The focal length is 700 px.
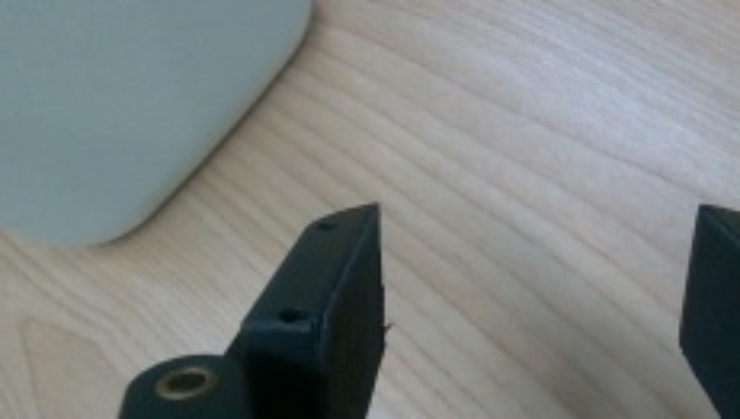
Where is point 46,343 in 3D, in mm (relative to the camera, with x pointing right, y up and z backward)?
(-83, -35, -191)

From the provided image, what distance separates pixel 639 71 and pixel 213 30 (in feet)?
0.333

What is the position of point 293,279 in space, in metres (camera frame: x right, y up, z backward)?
(-0.009, -0.008, -0.084)

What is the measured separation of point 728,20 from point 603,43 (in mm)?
29

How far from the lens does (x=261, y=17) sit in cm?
18.1

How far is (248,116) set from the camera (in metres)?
0.196

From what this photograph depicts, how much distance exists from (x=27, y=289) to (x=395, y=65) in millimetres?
117

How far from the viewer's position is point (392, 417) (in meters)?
0.150

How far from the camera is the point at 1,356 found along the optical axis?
0.195 metres

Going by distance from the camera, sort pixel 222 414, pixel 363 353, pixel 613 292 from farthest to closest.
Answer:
pixel 613 292 → pixel 363 353 → pixel 222 414

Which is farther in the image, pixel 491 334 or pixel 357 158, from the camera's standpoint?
pixel 357 158

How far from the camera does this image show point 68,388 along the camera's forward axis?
18.3cm

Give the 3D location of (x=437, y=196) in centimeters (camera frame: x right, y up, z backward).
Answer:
(1.7, 0.3, -16.6)

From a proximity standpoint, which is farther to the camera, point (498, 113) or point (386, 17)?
point (386, 17)

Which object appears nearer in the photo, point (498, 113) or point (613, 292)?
point (613, 292)

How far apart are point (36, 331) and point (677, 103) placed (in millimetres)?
172

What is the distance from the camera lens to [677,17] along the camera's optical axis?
0.526ft

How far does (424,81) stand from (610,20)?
0.160ft

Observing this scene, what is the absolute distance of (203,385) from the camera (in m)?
0.071

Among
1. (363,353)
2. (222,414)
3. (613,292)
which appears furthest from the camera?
(613,292)

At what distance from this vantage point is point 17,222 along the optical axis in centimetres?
17.3

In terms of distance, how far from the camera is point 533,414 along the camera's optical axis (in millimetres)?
139

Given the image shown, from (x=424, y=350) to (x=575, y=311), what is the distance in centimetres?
3.4
